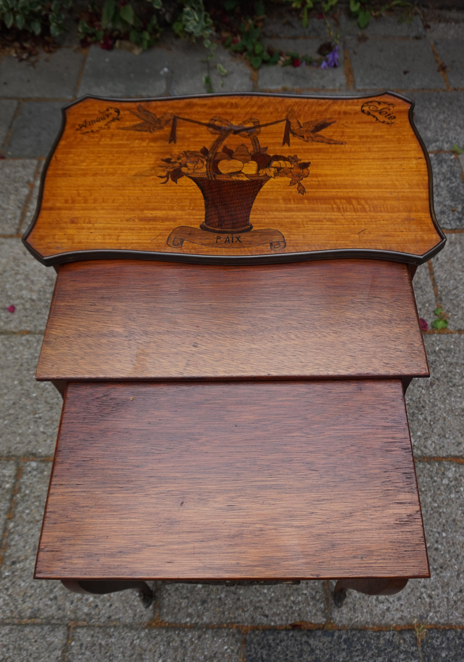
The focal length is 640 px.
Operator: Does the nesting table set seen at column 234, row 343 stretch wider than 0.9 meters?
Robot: No
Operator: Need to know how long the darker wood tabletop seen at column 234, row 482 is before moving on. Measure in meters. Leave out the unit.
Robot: 0.406
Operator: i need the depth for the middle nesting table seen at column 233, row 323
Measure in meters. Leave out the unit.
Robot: 0.789
